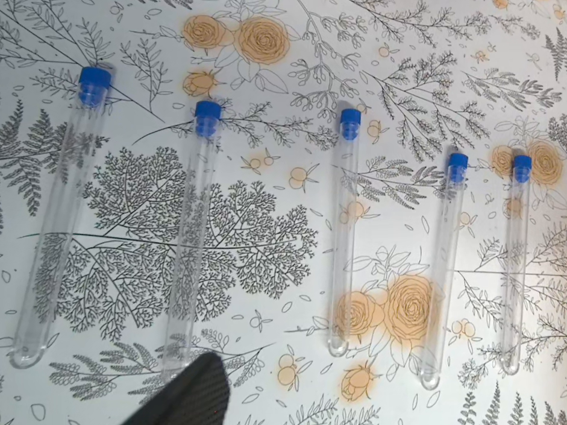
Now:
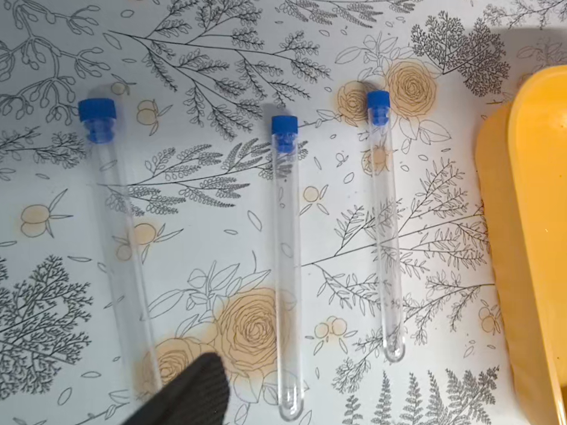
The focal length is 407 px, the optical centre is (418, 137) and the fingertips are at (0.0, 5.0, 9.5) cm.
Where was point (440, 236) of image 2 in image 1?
[553, 284]
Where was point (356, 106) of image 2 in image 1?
[504, 164]
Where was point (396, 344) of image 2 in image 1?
[510, 362]
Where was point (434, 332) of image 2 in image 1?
[539, 364]
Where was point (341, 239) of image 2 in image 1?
[480, 260]
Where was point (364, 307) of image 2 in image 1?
[490, 321]
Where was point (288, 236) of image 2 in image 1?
[446, 244]
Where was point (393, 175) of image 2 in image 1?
[524, 224]
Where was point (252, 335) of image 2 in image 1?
[409, 311]
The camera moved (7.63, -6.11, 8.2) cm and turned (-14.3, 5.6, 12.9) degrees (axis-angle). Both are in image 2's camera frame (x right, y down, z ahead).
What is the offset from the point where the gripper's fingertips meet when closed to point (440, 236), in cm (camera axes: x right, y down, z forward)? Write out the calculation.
Same point in image 1: (553, 284)
Lens distortion: small
Without the rotation = (553, 284) rotated by (14.3, -5.6, -12.9) degrees = (521, 148)
Disparity in y = 148 - 236 = -88 px
Pixels from centre = 148 - 137 = 11 px
Depth = (focal length × move down - pixels from centre × move ahead) / disparity = (407 × (-6.11) - 11 × 8.2) / (-88) = (-2486.77 - 90.2) / (-88) = -2576.97 / (-88) = 29.3 cm
Right of the camera ≈ 1.6 cm
Down from the camera ≈ 6.7 cm
From the fingertips = (right, down, depth) - fingertips = (1.6, 6.7, 29.3) - (0.0, 5.0, 9.5) = (1.6, 1.7, 19.8) cm
Would the fingertips close on that exact spot? no
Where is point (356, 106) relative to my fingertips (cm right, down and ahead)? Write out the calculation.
Same point in image 1: (504, 164)
Lens distortion: small
Without the rotation = (504, 164) rotated by (14.3, -5.6, -12.9) degrees = (457, 47)
Disparity in x = 457 - 356 = 101 px
Pixels from centre = 457 - 418 = 39 px
Depth = (focal length × move right - pixels from centre × move ahead) / disparity = (407 × 7.63 - 39 × 8.2) / 101 = (3105.41 - 319.8) / 101 = 2785.61 / 101 = 27.6 cm
Right of the camera ≈ -4.2 cm
Down from the camera ≈ -1.9 cm
From the fingertips = (right, down, depth) - fingertips = (-4.2, -1.9, 27.6) - (0.0, 5.0, 9.5) = (-4.2, -6.9, 18.1) cm
Would the fingertips close on that exact spot? no
